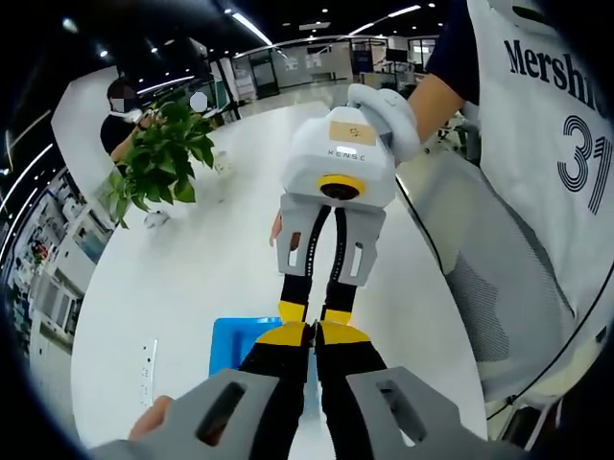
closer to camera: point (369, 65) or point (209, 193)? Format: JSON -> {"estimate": "point (209, 193)"}
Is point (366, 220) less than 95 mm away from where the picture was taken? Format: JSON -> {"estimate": false}
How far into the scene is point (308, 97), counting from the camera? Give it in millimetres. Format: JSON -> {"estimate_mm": 4008}
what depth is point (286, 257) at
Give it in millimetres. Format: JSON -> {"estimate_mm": 155}
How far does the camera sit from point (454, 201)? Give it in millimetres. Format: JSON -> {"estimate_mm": 309}
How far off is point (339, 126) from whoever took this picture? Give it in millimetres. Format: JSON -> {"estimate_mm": 99}
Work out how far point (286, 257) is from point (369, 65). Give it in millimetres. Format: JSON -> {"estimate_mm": 6246}
